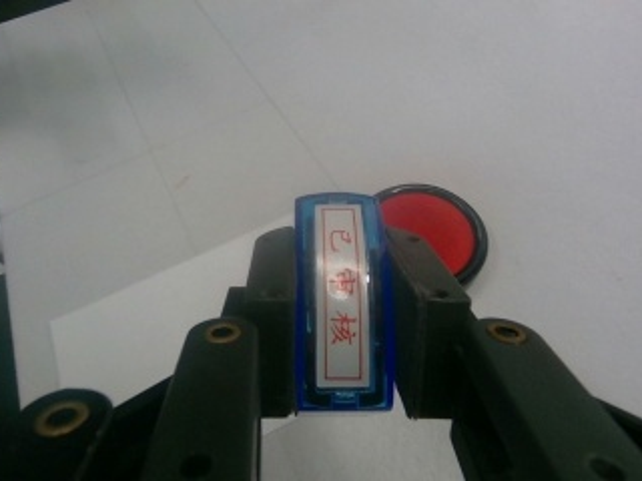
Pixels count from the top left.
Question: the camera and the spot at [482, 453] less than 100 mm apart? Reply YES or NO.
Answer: YES

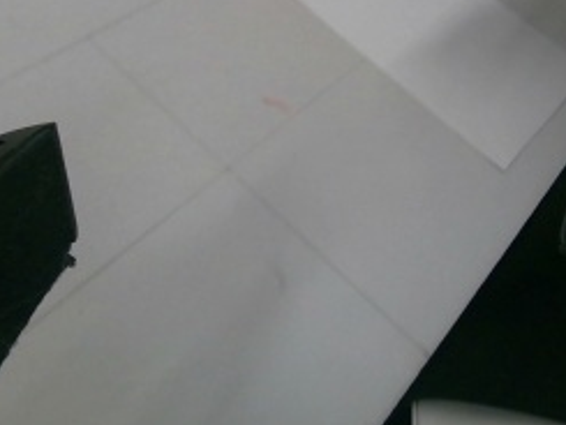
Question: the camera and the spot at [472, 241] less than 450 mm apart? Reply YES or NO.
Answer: YES

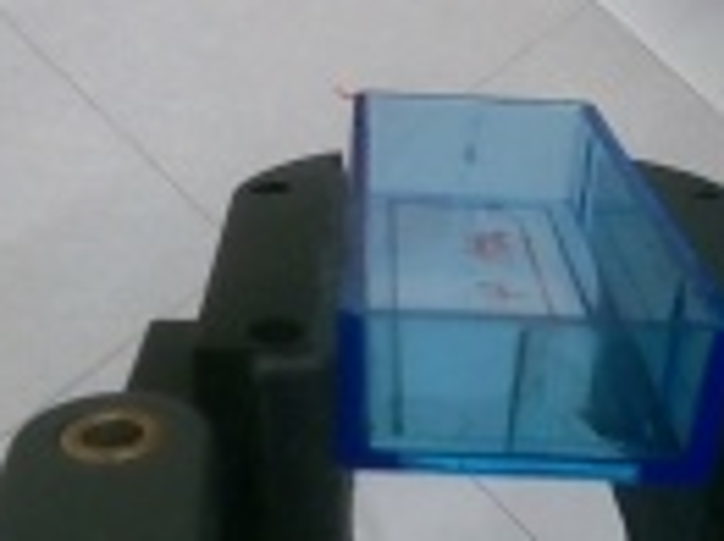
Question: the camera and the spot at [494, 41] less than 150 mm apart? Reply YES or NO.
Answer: NO

